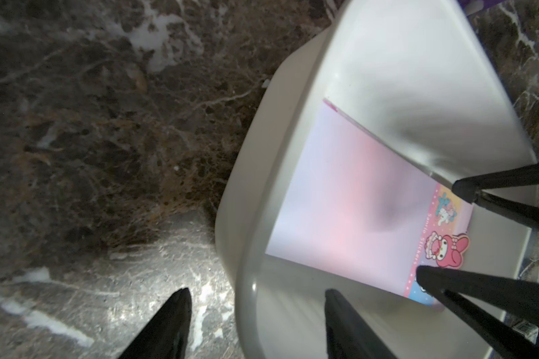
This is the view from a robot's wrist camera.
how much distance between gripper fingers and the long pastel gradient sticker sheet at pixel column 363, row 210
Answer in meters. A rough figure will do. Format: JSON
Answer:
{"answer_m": 0.12}
